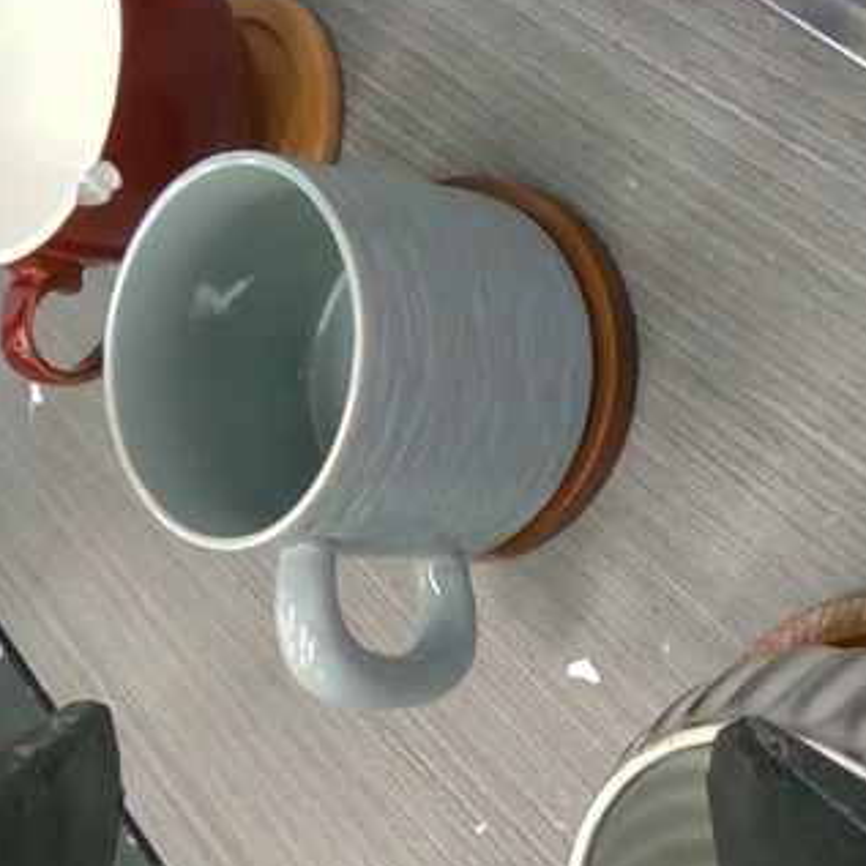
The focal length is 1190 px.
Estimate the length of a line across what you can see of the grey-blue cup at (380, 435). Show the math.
Real span ≈ 12.0 cm
Opposite edges: (114, 302), (534, 512)
Span in the image = √((534 − 114)² + (512 − 302)²) = 470 px
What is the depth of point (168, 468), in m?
0.302
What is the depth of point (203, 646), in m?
0.436
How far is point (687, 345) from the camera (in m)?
0.304
